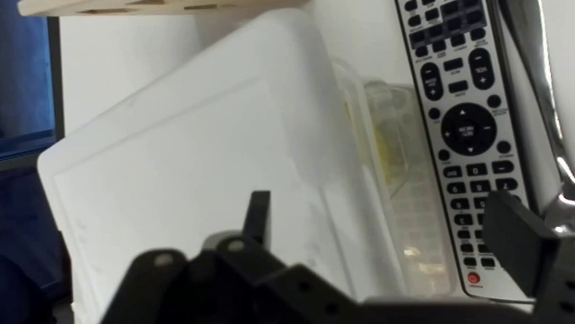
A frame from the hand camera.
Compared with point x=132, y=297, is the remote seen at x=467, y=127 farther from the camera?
Yes.
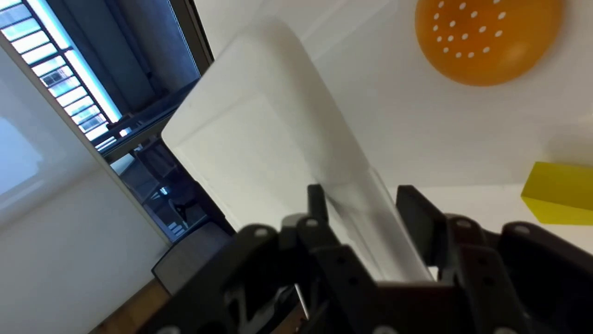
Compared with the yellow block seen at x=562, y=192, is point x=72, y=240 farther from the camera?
Yes.
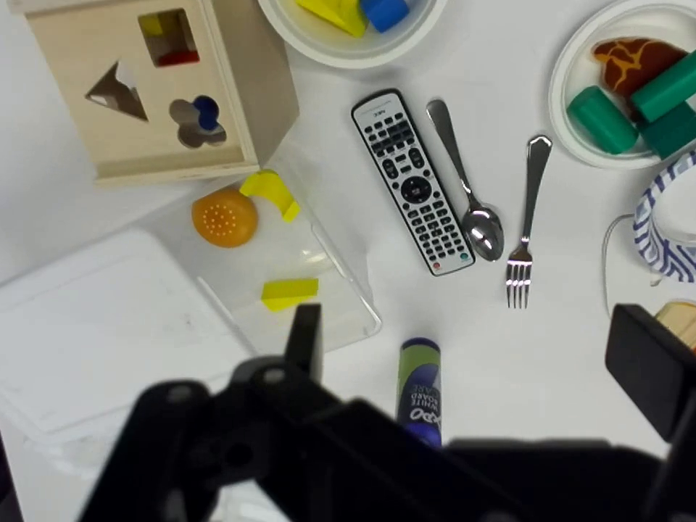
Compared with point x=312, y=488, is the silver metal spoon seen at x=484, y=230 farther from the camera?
Yes.
